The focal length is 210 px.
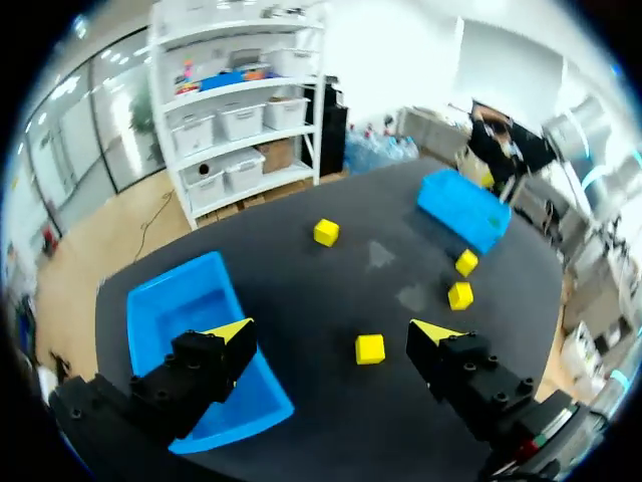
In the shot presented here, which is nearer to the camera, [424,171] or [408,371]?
[408,371]

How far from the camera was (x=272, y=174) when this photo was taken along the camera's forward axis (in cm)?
166.6

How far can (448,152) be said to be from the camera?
7.890 ft

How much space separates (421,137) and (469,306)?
3.064 m

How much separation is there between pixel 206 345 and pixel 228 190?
163.7cm

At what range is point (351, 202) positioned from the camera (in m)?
0.477

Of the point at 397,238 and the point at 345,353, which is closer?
the point at 345,353

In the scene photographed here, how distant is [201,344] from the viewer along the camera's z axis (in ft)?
0.207

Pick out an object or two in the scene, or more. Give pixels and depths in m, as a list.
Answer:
- yellow cube (368, 348): 0.227 m

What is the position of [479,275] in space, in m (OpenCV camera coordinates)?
(0.303, 0.061, 0.349)

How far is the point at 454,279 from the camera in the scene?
1.121ft

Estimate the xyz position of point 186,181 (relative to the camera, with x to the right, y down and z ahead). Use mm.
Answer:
(-1017, -450, 1179)

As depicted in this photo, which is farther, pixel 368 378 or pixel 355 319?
pixel 355 319

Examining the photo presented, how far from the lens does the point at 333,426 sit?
0.597ft

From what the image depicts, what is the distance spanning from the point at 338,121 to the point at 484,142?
1.224 meters

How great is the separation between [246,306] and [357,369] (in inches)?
7.09

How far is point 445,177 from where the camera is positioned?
513mm

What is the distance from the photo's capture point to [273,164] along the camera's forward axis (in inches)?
64.59
